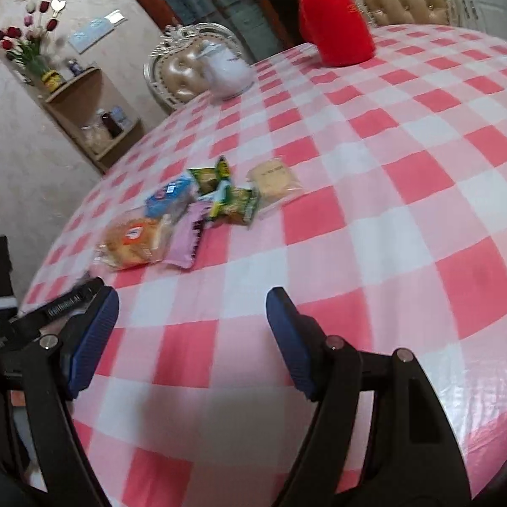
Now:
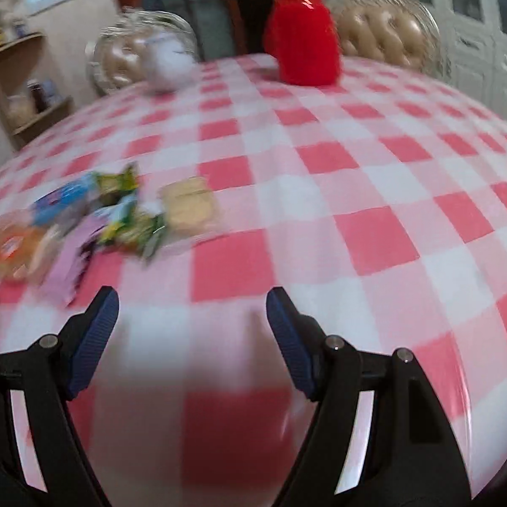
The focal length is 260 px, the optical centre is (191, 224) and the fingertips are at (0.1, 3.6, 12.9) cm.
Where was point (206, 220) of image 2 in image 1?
[288, 186]
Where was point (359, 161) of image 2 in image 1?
[399, 119]
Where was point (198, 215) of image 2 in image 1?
[281, 184]
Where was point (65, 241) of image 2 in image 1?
[176, 226]
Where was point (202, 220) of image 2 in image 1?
[285, 186]
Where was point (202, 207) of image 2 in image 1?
[283, 178]
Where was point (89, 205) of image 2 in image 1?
[192, 196]
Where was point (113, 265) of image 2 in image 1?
[221, 234]
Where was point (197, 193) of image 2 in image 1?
[277, 169]
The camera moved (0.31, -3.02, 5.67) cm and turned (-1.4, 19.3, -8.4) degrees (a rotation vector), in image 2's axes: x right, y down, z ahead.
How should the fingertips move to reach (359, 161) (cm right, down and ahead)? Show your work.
In image 1: (399, 119)
Lens distortion: too large to triangulate
Depth ~ 20.7 cm
Right of the camera ~ 16.2 cm
Down from the camera ~ -6.1 cm
Offset = (right, down, depth) - fingertips = (16.2, -6.1, 20.7) - (0.1, 3.6, 12.9) = (16.1, -9.7, 7.8) cm
Would closing now pinch that exact spot? no
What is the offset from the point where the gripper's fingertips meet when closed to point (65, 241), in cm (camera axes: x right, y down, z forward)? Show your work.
In image 1: (176, 226)
Lens distortion: too large to triangulate
Depth ~ 20.1 cm
Right of the camera ~ -10.7 cm
Down from the camera ~ 1.4 cm
Offset = (right, down, depth) - fingertips = (-10.7, 1.4, 20.1) - (0.1, 3.6, 12.9) = (-10.8, -2.2, 7.2) cm
Would closing now pinch that exact spot? no
